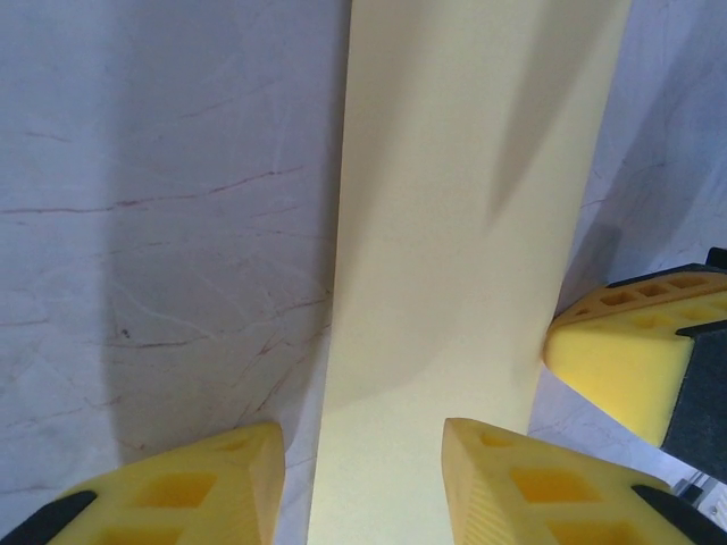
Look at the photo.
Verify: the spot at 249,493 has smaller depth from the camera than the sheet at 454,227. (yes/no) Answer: Yes.
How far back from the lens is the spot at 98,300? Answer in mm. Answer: Approximately 64 mm.
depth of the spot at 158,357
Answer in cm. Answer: It's roughly 7.2 cm from the lens.
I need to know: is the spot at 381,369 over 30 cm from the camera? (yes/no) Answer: No.
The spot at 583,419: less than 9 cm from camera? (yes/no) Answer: No.
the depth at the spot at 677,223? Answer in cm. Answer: Roughly 20.3 cm.
